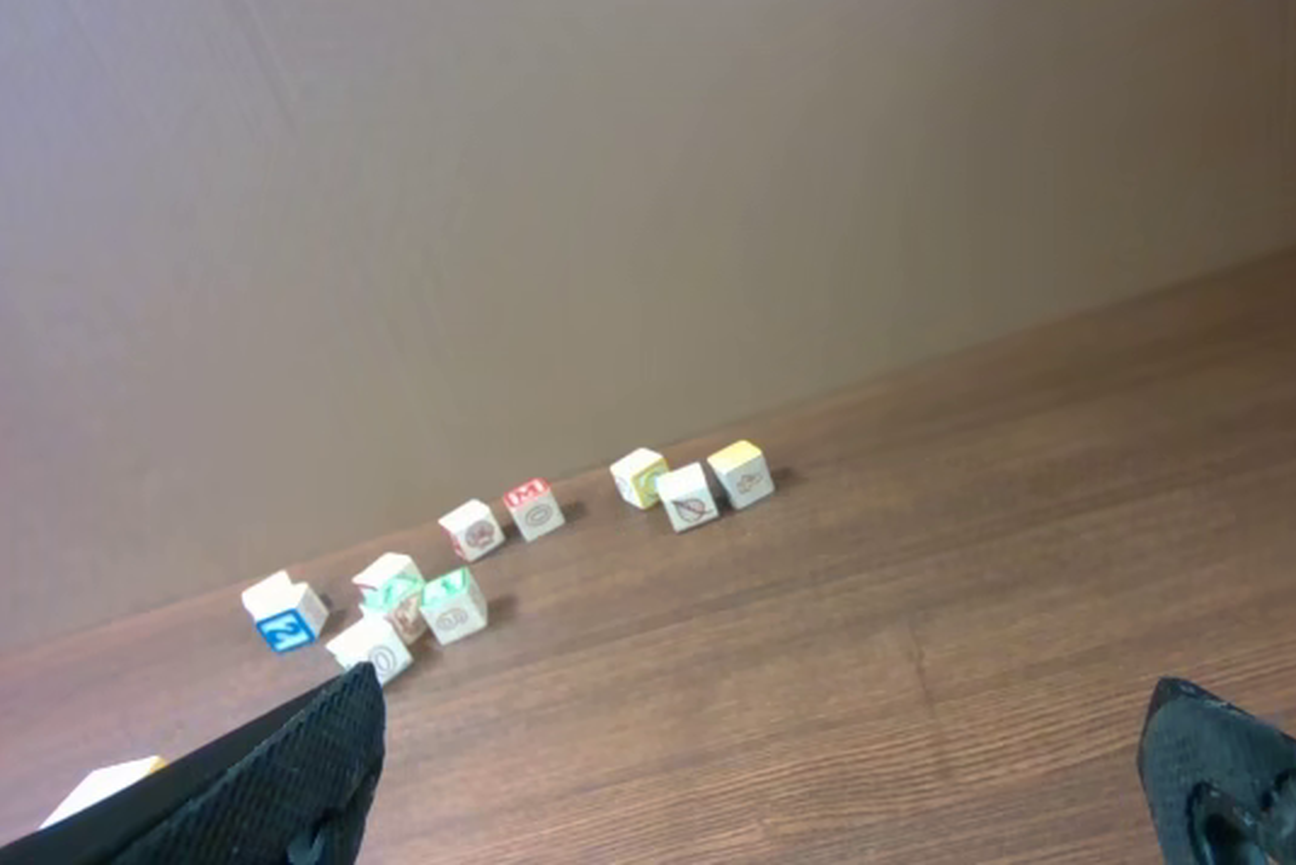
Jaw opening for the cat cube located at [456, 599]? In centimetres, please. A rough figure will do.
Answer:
Maybe 3 cm.
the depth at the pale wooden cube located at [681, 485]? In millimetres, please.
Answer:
That's 510 mm.
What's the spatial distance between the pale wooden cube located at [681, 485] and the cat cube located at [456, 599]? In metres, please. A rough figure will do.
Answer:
Best guess: 0.15 m.
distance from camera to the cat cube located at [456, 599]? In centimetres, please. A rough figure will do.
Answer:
Approximately 47 cm.
